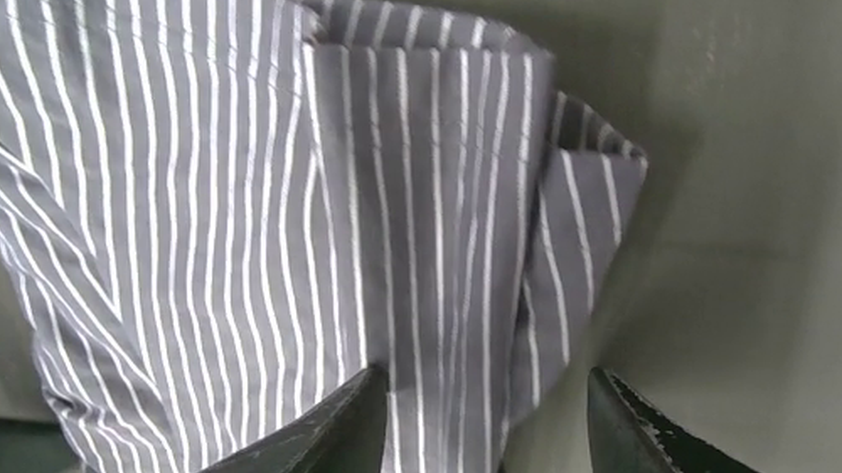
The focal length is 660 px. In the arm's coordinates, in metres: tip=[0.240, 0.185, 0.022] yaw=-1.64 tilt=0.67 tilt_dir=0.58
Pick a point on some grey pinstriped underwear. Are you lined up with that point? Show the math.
Grey pinstriped underwear: pixel (255, 187)
Where the gripper would land if lowered vertically: (486, 382)
Gap right in the picture ≈ -0.063 m
Gap up in the picture ≈ 0.039 m
Picture right, in the arm's axes = (cos(yaw), sin(yaw)) = (cos(-1.64), sin(-1.64)) = (-0.069, -0.998)
Picture up, in the arm's axes = (-sin(yaw), cos(yaw)) = (0.998, -0.069)
Move = gap right × picture right + gap up × picture up = -0.063 × (-0.069, -0.998) + 0.039 × (0.998, -0.069) = (0.043, 0.060) m
New position = tip + move = (0.240, 0.185) + (0.043, 0.060) = (0.283, 0.245) m
Distance to move = √(0.043² + 0.060²) = 0.074 m
Lined up (within 0.02 m)? 0.074 ≥ 0.02, so no
